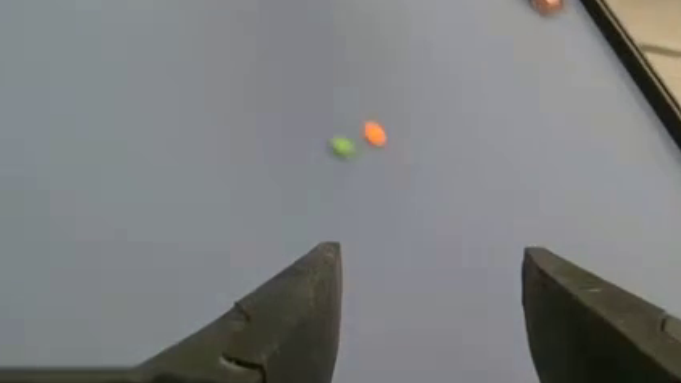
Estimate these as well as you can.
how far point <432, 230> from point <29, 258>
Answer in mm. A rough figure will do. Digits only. 229
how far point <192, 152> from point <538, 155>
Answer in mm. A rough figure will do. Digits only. 278
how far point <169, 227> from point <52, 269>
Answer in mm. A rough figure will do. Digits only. 58
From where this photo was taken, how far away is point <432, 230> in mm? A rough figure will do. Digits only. 352
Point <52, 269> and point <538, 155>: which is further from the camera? point <538, 155>
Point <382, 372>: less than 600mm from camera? yep
